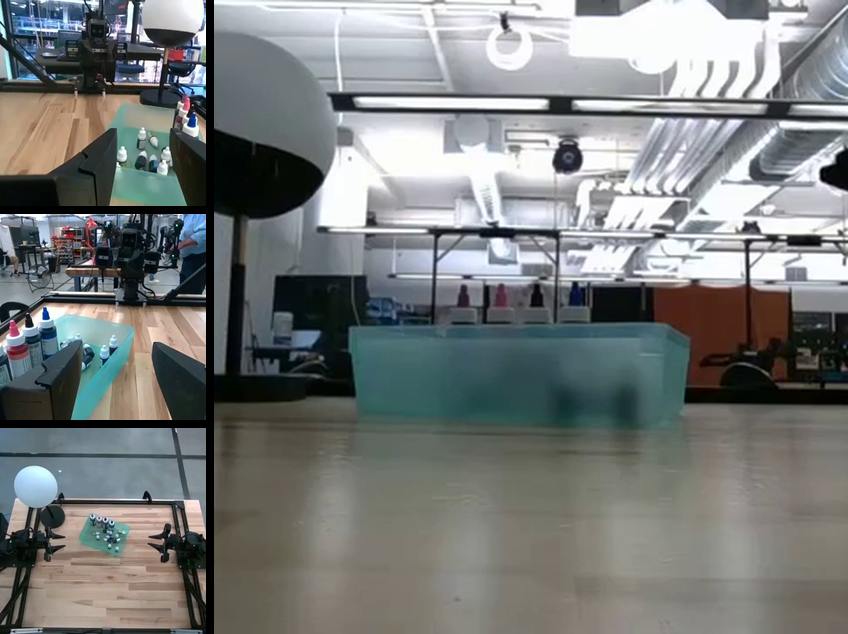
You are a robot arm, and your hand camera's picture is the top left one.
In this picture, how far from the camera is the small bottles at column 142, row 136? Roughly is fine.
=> Around 41 cm.
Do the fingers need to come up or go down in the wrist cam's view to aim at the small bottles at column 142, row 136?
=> Needs to go down.
